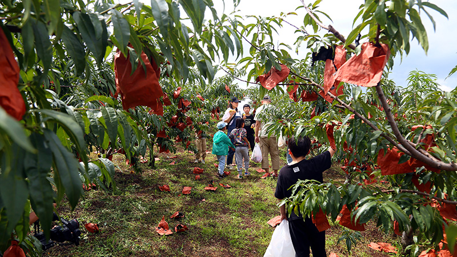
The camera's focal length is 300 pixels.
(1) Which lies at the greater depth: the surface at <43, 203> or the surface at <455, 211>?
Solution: surface at <455, 211>
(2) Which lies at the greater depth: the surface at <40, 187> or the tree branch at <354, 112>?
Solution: tree branch at <354, 112>
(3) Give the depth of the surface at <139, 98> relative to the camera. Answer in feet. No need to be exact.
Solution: 5
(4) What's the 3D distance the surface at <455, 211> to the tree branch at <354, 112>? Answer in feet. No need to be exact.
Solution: 3
